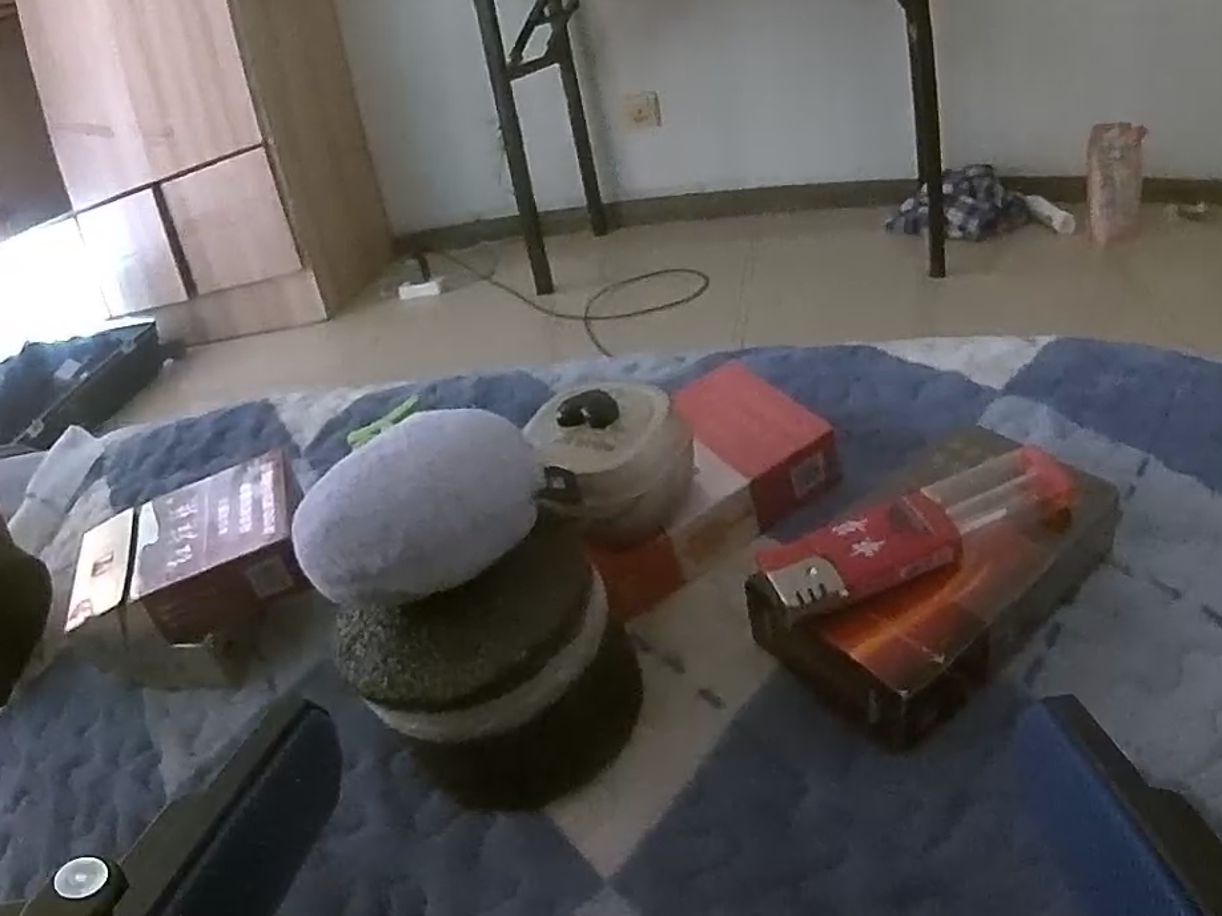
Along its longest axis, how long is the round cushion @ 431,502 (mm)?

Approximately 63 millimetres

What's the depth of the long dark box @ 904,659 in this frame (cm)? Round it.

Approximately 18 centimetres

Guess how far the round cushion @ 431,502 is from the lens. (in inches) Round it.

Approximately 7 inches

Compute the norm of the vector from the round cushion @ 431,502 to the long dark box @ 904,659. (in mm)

Approximately 115 millimetres

